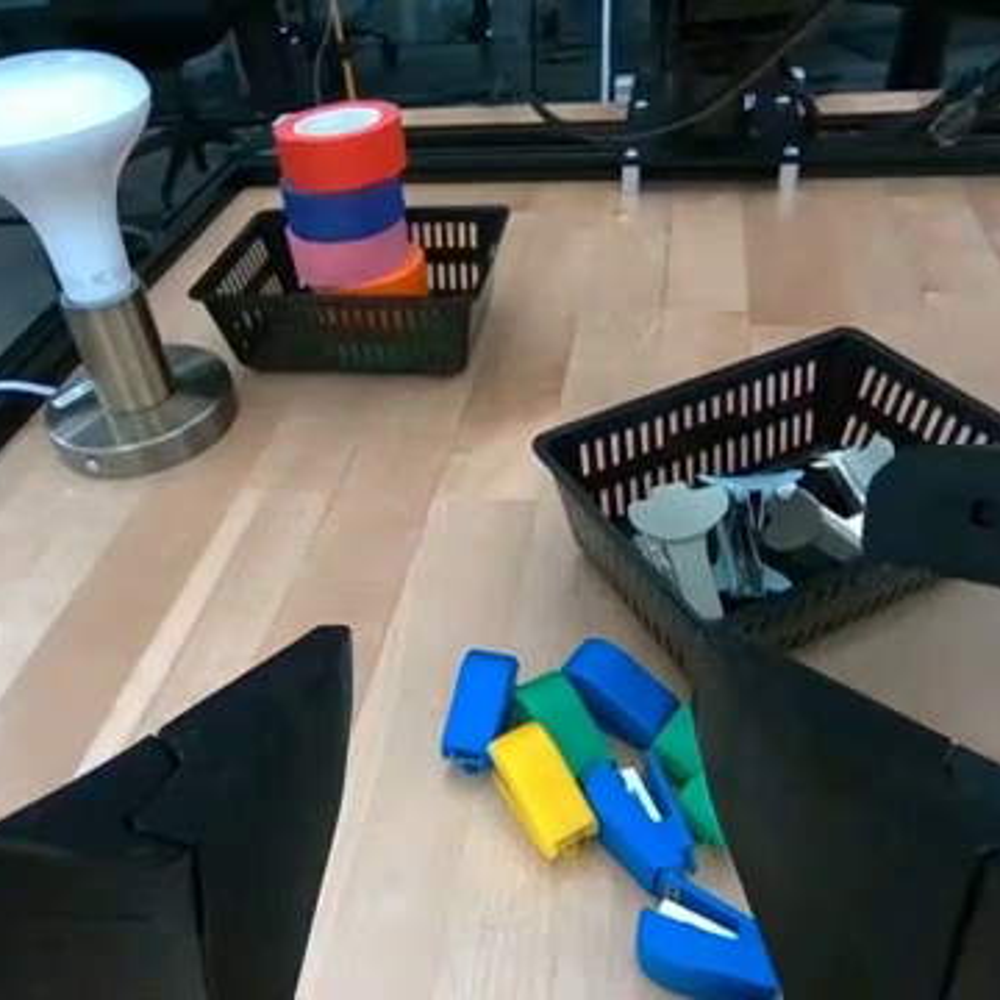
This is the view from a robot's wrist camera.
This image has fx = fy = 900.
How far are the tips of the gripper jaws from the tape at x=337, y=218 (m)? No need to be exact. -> 0.38 m
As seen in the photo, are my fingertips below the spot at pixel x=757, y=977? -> no
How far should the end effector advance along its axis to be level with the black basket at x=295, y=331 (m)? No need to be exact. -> 0.39 m
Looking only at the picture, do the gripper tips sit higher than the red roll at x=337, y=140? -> no
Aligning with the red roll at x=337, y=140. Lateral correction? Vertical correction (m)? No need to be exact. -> 0.06 m left, 0.08 m up
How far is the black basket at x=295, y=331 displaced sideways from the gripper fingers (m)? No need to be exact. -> 0.09 m left
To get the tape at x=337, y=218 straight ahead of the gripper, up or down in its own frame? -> up
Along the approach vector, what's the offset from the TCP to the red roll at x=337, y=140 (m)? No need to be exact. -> 0.36 m
